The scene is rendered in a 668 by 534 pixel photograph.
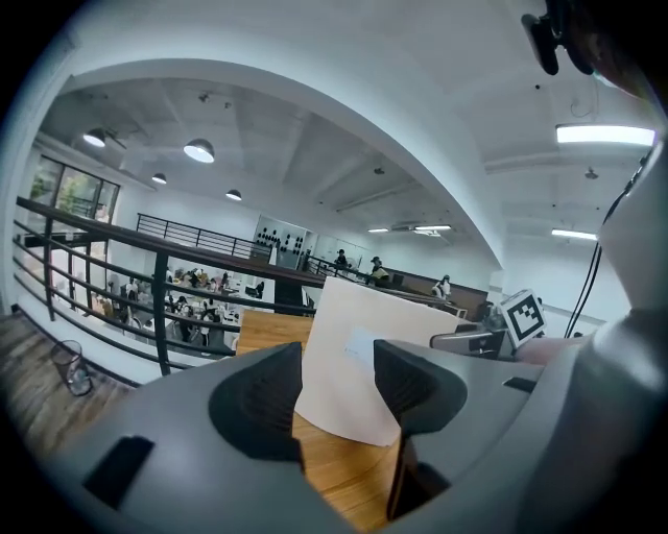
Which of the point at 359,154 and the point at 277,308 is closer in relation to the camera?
the point at 277,308

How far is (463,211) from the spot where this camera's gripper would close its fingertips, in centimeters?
225.5

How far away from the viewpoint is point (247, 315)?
0.651 metres

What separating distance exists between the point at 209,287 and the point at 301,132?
321.72 inches

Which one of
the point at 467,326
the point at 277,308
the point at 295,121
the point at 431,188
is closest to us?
the point at 467,326

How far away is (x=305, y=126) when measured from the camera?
2.539 meters

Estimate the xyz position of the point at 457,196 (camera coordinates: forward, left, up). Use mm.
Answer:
(1458, -1397, 784)

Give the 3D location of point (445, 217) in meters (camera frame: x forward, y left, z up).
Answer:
(4.167, -3.360, 1.460)

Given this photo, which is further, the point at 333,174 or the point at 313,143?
the point at 333,174

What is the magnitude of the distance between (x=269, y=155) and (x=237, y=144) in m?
0.955

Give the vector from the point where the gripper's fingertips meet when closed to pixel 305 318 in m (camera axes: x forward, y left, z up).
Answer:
(0.721, 0.171, -0.240)

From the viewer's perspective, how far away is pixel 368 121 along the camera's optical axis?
34.51 inches

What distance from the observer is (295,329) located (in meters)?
0.687

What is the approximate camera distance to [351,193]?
5.021 m

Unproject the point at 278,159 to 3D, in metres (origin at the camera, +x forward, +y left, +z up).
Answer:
(3.889, 1.626, 3.040)

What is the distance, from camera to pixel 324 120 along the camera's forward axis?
7.554ft

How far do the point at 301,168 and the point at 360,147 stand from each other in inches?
83.36

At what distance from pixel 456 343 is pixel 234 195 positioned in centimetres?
553.3

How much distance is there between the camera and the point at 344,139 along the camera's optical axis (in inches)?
106.13

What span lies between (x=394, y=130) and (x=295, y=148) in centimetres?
328.9

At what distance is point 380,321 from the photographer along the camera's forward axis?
26.0 centimetres

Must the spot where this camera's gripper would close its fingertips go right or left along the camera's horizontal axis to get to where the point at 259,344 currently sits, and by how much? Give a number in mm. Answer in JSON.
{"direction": "left", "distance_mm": 270}

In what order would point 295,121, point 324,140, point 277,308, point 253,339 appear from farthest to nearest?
point 324,140 → point 295,121 → point 277,308 → point 253,339

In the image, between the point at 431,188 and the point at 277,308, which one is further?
the point at 431,188

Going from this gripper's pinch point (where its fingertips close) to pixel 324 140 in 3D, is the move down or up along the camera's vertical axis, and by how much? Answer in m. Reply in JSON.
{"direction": "up", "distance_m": 2.722}

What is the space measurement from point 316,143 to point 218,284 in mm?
7759

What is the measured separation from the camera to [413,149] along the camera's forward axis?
1.079 meters
